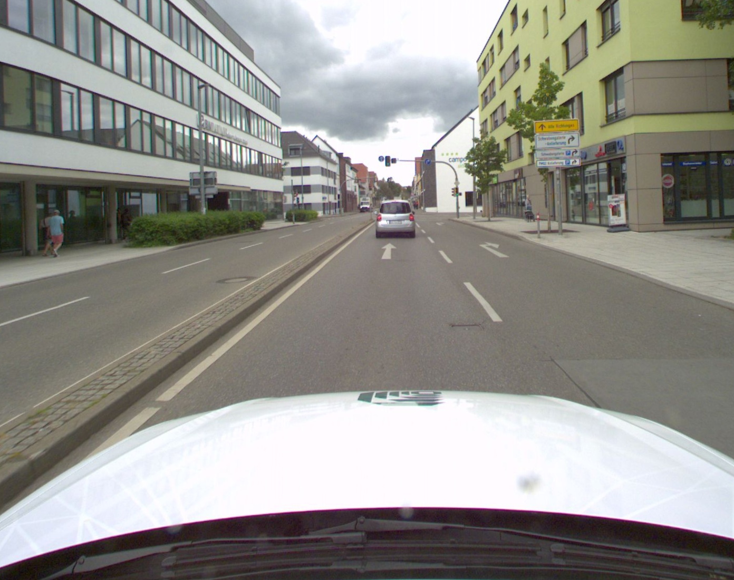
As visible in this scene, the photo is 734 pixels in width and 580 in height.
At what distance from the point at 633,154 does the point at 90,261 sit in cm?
1909

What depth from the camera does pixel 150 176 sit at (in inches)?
1107

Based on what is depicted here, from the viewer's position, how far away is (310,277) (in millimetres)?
10627

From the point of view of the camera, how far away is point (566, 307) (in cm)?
734

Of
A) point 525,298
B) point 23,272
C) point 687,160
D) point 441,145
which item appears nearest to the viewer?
point 525,298

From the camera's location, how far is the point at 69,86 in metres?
21.3

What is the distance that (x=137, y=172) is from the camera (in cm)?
2678

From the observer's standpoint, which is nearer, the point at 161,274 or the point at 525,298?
the point at 525,298

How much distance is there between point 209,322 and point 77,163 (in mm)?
19684

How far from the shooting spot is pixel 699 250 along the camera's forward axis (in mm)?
13309

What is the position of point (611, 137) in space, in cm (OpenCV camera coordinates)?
(974, -592, 1915)

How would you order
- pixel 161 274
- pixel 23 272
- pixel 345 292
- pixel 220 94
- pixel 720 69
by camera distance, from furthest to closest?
pixel 220 94
pixel 720 69
pixel 23 272
pixel 161 274
pixel 345 292

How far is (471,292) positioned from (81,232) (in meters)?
29.8

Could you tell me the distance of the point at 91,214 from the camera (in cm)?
2704

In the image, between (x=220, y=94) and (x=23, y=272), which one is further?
(x=220, y=94)

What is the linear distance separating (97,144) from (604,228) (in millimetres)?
22913

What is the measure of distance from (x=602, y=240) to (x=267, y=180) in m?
40.1

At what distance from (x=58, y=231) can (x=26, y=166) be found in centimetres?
291

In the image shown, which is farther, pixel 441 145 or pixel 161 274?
pixel 441 145

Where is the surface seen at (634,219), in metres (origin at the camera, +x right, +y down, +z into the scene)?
(9.74, -2.53, 17.94)

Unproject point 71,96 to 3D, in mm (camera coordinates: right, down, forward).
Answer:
(-13516, -8749, 22975)

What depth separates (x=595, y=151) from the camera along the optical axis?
20774mm

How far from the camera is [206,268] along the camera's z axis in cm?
1332
